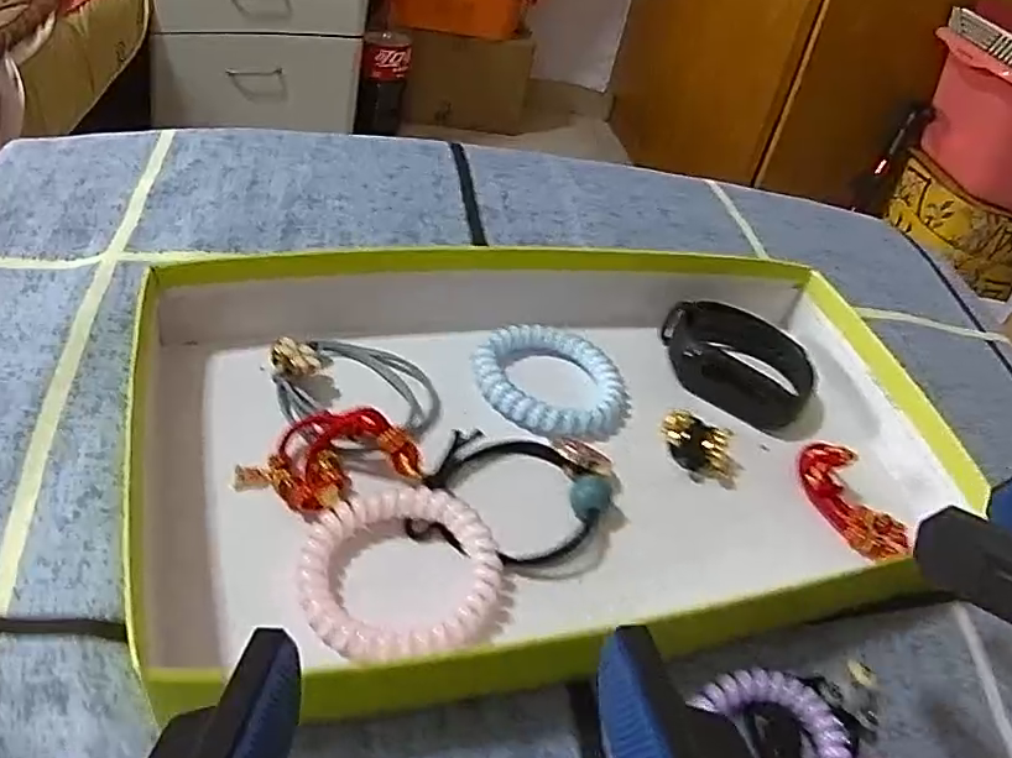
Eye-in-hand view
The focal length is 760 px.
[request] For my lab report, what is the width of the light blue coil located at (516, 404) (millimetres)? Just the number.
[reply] 55
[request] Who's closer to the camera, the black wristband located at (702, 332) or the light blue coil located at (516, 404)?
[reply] light blue coil
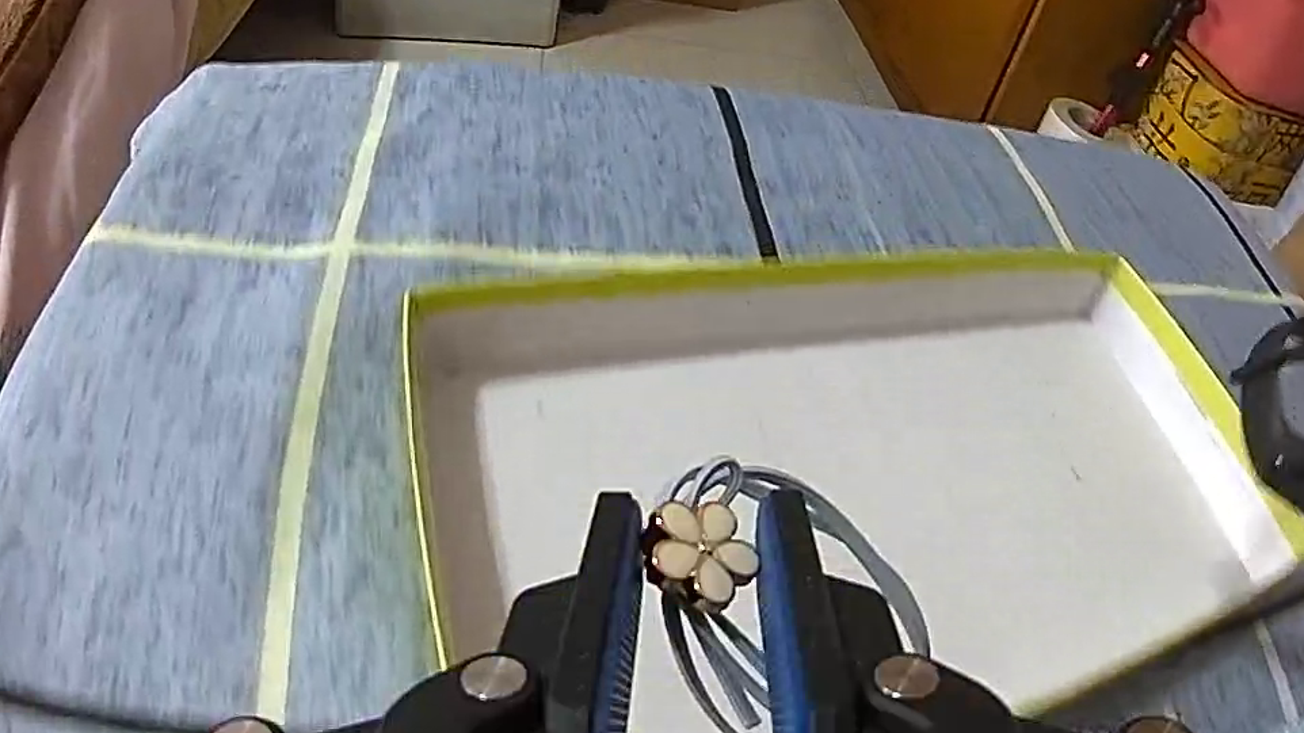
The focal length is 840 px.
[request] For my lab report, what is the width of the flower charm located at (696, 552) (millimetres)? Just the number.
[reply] 17
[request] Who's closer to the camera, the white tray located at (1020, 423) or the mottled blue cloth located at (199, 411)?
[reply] mottled blue cloth
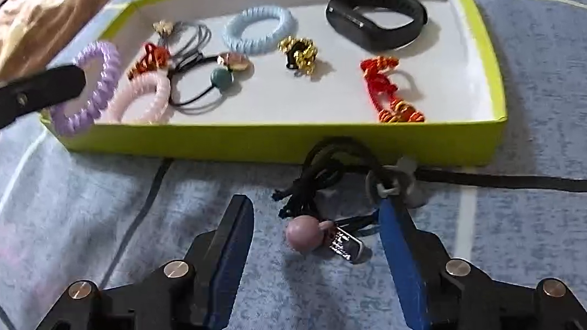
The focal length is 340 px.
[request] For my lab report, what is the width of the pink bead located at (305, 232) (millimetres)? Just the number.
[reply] 15
